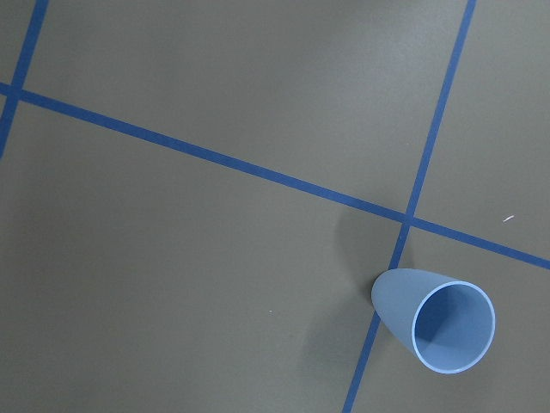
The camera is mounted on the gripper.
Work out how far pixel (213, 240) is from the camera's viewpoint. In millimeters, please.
396 millimeters
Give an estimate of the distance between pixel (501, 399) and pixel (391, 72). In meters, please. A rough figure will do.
0.40 meters
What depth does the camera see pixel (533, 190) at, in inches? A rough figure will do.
18 inches
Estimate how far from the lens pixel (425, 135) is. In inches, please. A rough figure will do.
17 inches
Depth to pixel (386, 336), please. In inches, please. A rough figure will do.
17 inches
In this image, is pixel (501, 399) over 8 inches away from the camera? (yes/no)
yes
